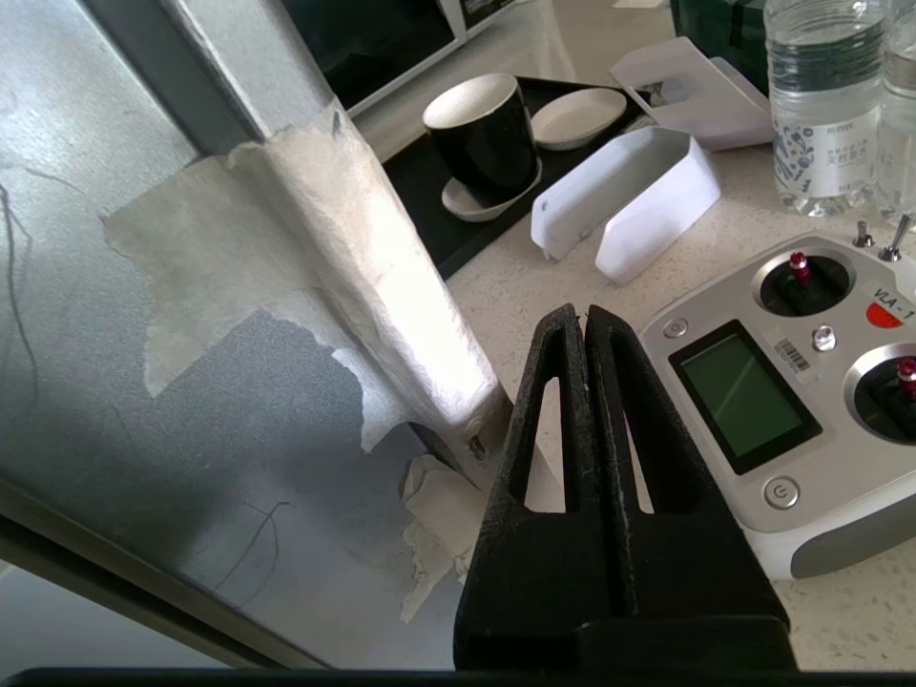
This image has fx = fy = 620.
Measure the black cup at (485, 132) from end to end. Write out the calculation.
Actual span: about 11.9 cm
Endpoints: (461, 83), (517, 195)
Apparent span = sqrt((517 - 461)^2 + (195 - 83)^2) = 125 px
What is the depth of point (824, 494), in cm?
26.6
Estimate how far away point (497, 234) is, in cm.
57.8
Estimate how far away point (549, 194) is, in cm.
49.0
